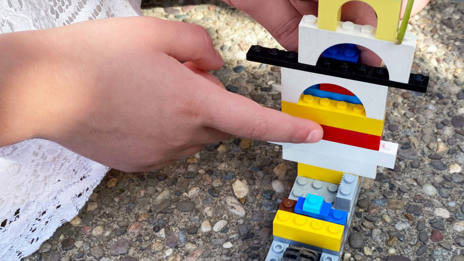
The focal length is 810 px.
### What's the end-to-end length of the yellow lego brick at (333, 114)?
Approximately 4.6 centimetres

### The black lego brick at (335, 69): how long?
Approximately 7.6 centimetres

### How far away does the black lego brick at (335, 69) sit from the point where this was shot?
Approximately 33.9 centimetres

### What depth would a depth sensor at the camera report for the lego tower?
Approximately 35.7 centimetres

### In three-dimensional space, how far apart are the yellow lego brick at (333, 114) and the lego tower at (337, 106)?
Approximately 0.4 centimetres

